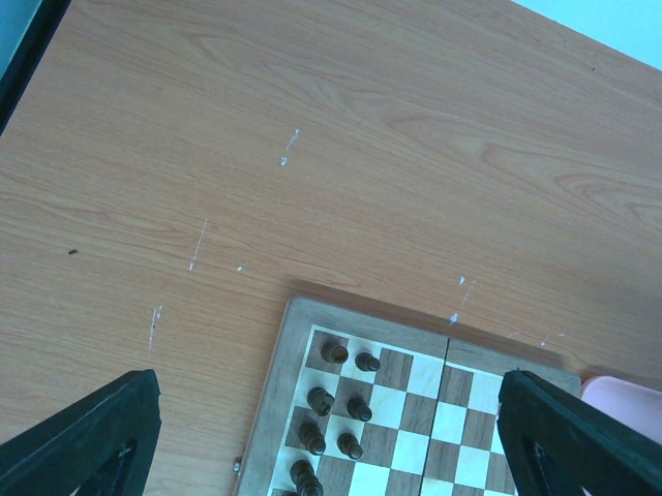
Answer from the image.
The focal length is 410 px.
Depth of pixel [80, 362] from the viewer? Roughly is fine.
About 31 centimeters
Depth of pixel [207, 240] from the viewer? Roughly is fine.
About 35 centimeters
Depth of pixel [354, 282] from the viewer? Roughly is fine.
About 37 centimeters
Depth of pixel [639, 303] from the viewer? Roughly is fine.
About 44 centimeters
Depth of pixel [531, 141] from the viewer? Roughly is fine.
About 44 centimeters
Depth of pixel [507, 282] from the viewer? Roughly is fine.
About 40 centimeters
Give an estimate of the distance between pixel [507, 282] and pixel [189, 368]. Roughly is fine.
About 31 centimeters
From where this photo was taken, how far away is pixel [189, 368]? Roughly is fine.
About 33 centimeters
